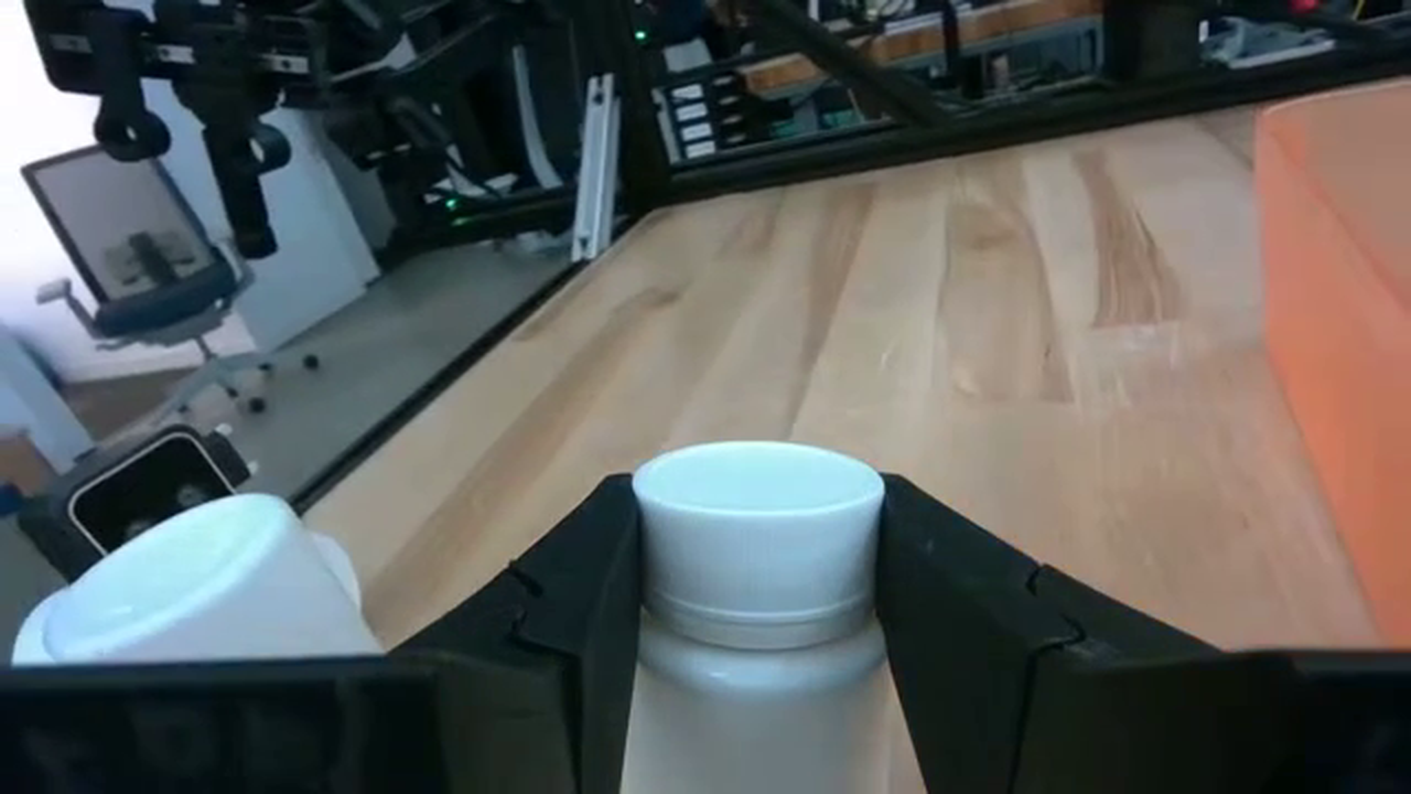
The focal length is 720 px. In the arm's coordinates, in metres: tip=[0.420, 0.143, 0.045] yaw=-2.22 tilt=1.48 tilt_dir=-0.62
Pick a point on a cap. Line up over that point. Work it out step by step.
Cap: at (757, 519)
Where the gripper would land: (767, 518)
Gap right in the picture ~ 0.000 m
Gap up in the picture ~ -0.017 m
Picture right, in the arm's axes = (cos(yaw), sin(yaw)) = (cos(-2.22), sin(-2.22)) = (-0.605, -0.797)
Picture up, in the arm's axes = (-sin(yaw), cos(yaw)) = (0.797, -0.605)
Move = gap right * picture right + gap up * picture up = 0.000 * (-0.605, -0.797) + (-0.017) * (0.797, -0.605) = (-0.014, 0.010) m
Target = tip + move = (0.420, 0.143) + (-0.014, 0.010) = (0.406, 0.153) m
Length of the move = sqrt((-0.014)**2 + 0.010**2) = 0.017 m
Lined up before the move (within 0.02 m)? 0.017 < 0.02, so yes
